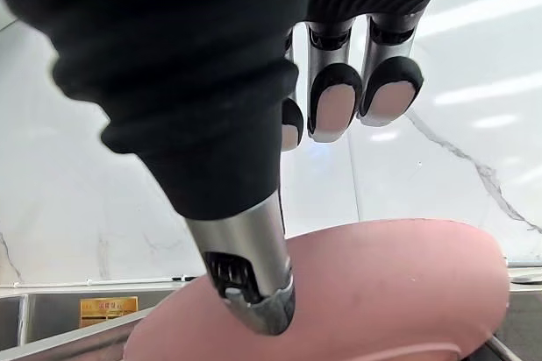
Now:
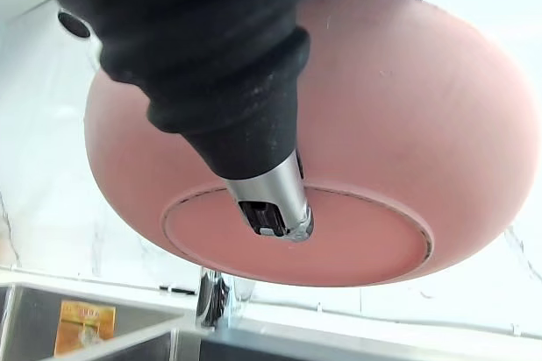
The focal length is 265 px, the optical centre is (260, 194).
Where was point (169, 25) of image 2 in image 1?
on the gripper
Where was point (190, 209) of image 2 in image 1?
hidden
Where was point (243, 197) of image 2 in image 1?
on the gripper
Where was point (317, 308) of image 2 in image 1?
hidden
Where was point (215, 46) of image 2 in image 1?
on the gripper
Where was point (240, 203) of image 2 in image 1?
on the gripper
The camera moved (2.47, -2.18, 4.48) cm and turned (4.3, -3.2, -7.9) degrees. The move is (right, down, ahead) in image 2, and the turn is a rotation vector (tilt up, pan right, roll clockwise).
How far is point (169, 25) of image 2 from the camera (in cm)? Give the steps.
Same point in image 1: it moves with the camera, so can't triangulate
Depth ≈ 3.9 cm
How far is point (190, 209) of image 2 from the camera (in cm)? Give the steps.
Same point in image 1: hidden, so can't triangulate
Depth ≈ 13.7 cm
